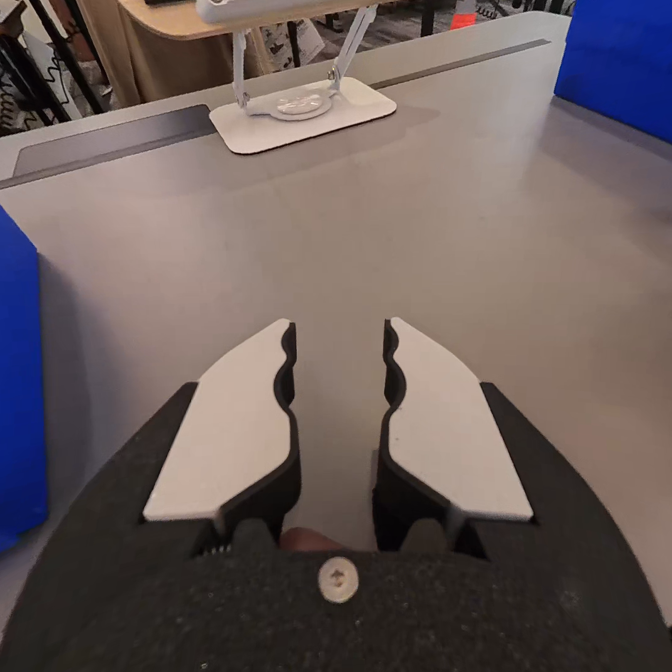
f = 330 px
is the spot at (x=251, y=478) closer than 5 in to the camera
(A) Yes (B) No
(A)
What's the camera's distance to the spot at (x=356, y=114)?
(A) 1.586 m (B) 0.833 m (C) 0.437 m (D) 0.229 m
(C)
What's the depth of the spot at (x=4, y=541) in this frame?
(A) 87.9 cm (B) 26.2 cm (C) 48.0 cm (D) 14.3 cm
(D)
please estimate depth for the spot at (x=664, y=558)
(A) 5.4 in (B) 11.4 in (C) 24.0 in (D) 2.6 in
(A)
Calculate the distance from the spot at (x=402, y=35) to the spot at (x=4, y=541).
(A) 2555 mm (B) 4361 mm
(B)
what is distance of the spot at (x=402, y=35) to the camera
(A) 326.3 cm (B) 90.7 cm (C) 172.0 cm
(A)
